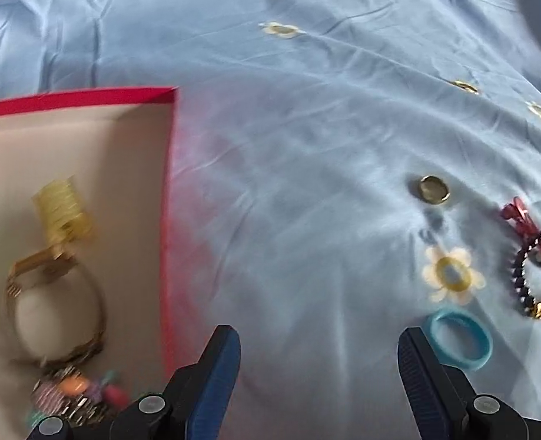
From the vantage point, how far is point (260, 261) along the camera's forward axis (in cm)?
19.6

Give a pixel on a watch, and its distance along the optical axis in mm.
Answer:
(53,309), 163 mm

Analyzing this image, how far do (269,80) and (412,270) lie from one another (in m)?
0.186

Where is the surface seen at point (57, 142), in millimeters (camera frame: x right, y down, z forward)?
(-162, -59, 236)

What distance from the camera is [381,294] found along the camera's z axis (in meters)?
0.187

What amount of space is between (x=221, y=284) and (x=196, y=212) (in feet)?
0.169

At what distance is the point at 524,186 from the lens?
254mm

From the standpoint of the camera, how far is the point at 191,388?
0.082 meters

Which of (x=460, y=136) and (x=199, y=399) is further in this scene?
(x=460, y=136)

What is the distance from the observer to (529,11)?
0.451m

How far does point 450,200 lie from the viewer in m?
0.238

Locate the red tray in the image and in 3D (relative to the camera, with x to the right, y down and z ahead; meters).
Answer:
[59,100], at (-0.164, -0.093, 0.235)

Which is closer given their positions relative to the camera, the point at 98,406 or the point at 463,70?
the point at 98,406

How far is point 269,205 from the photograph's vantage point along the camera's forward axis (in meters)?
0.222

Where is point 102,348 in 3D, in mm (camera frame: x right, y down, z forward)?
(-83, 60, 154)

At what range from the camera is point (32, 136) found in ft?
0.775

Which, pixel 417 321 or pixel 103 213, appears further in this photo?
pixel 103 213

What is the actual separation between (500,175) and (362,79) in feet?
0.497

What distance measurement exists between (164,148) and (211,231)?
3.03 inches
